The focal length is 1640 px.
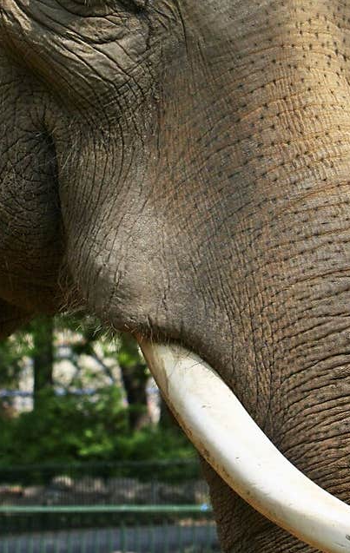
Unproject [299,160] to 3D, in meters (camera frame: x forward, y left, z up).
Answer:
(2.69, -0.20, 0.19)

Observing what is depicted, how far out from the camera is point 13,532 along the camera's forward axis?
14787 millimetres

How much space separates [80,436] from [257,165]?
20.6 meters

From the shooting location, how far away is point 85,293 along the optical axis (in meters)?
2.86

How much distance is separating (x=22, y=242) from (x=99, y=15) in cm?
46

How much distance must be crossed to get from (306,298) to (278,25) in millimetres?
477

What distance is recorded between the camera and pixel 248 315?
105 inches

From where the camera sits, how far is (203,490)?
20038 millimetres

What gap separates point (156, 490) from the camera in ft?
64.5

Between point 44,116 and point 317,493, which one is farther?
point 44,116

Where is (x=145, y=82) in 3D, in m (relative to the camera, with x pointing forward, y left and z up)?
(2.82, 0.05, 0.33)

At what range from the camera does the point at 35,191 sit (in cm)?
298

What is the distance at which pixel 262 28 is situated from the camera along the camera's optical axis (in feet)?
9.02

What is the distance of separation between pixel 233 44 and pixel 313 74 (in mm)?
146

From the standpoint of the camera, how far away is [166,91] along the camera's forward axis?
2.80 m

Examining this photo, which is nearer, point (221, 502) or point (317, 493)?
point (317, 493)

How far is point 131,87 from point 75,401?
2152 centimetres

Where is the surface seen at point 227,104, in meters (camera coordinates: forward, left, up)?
(2.74, -0.09, 0.29)

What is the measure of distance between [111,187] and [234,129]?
0.79 feet

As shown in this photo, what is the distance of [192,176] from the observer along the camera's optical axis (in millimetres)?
2749
